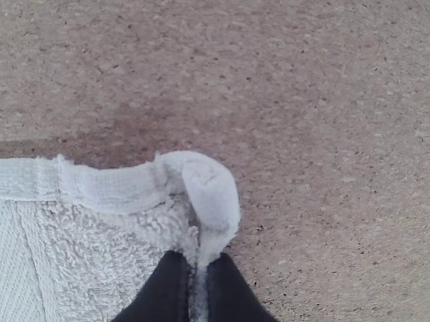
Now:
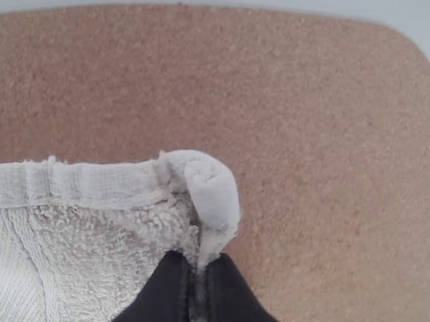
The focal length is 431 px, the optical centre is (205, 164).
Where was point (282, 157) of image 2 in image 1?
[298, 179]
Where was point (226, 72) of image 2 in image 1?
[187, 8]
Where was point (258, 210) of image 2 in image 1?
[248, 274]
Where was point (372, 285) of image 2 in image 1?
out of view
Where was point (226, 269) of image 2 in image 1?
on the gripper
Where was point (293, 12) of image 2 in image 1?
out of view
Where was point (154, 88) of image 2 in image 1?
[45, 52]
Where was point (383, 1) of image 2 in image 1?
out of view
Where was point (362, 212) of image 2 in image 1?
[421, 260]
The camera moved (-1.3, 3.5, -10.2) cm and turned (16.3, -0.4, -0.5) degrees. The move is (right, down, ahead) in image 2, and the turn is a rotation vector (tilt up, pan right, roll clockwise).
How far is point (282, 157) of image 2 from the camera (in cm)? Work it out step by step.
In image 1: (298, 179)
Lens distortion: small
Without the rotation = (298, 179) rotated by (-16.3, 0.4, 0.5) degrees = (305, 308)
Shift in y = 308 - 157 = 151 px
Pixels from centre = 308 - 164 = 144 px
Depth = (focal length * move down - pixels from centre * move ahead) / shift = (431 * 3.5 - 144 * (-10.2)) / 151 = (1508.5 - (-1468.8)) / 151 = 2977.3 / 151 = 19.7 cm
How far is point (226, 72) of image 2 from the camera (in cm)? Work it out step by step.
In image 1: (187, 8)
Lens distortion: too large to triangulate
Depth ~ 20.0 cm
